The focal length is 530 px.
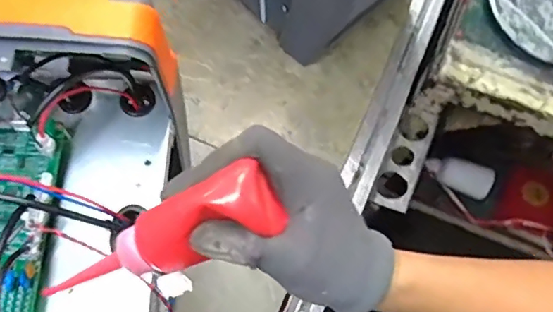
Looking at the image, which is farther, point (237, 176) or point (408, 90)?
point (408, 90)

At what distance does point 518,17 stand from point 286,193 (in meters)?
0.571

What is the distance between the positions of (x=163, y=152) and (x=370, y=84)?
1.207ft

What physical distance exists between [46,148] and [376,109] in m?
0.440

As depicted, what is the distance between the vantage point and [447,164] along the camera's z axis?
3.559ft

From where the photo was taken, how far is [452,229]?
42.52 inches

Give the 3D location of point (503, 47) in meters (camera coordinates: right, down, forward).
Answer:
(0.288, -0.137, 0.724)

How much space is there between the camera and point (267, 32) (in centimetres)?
71.9

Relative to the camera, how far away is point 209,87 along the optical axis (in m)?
0.682

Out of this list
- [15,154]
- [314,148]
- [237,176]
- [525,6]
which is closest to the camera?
[237,176]

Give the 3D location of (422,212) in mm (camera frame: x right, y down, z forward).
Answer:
(285, 113, 1078)

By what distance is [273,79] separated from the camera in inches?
27.37

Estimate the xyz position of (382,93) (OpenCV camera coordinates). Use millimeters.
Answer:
(135, -80, 714)

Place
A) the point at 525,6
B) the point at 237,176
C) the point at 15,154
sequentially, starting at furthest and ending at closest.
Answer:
the point at 525,6, the point at 15,154, the point at 237,176

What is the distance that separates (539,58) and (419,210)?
42.8 cm

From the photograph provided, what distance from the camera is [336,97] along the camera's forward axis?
0.700 metres

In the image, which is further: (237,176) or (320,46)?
(320,46)

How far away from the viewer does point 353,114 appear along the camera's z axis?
0.692 m

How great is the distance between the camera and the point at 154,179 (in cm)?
41.5

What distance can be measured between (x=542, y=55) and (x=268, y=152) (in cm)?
55.9

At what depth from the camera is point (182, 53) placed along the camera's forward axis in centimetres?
71.1

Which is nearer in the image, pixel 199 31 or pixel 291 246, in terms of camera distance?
pixel 291 246

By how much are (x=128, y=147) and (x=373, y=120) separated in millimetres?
364
